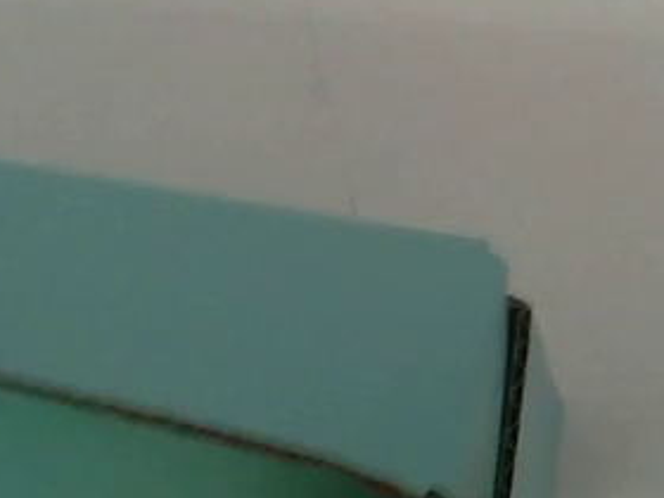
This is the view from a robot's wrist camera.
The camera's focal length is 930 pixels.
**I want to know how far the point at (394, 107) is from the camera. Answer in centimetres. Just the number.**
21.7

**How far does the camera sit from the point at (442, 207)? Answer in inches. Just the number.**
8.2

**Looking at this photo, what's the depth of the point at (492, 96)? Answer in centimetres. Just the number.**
21.2

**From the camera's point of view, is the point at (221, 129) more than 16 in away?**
No.

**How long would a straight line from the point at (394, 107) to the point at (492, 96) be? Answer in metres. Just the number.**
0.023

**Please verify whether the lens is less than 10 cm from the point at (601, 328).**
No.

